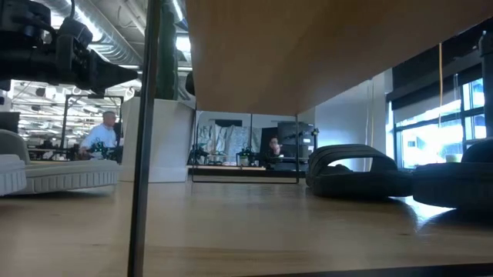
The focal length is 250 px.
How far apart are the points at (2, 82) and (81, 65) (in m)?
0.132
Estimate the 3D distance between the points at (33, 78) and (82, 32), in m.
0.113
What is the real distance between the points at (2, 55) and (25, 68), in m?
0.033
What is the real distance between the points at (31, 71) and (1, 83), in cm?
5.4
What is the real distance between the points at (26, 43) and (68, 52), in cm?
14.7
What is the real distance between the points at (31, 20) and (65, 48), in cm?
13.1
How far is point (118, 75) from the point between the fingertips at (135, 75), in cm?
3.1
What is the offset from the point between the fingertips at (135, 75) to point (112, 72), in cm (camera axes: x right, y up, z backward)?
-3.1, 0.0, 2.3
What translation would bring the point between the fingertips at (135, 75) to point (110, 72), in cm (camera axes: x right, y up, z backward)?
-3.5, 0.0, 2.4
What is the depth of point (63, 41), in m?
0.362
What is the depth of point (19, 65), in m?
0.404
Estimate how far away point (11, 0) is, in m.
0.408
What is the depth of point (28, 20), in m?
0.414
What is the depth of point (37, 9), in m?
0.426
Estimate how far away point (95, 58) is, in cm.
43.3
